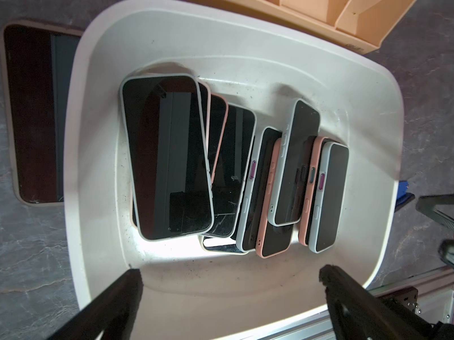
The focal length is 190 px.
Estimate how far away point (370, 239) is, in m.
0.277
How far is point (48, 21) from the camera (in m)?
0.176
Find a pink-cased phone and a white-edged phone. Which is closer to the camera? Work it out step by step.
Pink-cased phone: at (319, 140), depth ≈ 26.2 cm
White-edged phone: at (160, 99), depth ≈ 18.7 cm
Comparison: 18.7 < 26.2
Closer to the camera: white-edged phone
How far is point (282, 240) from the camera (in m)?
0.271
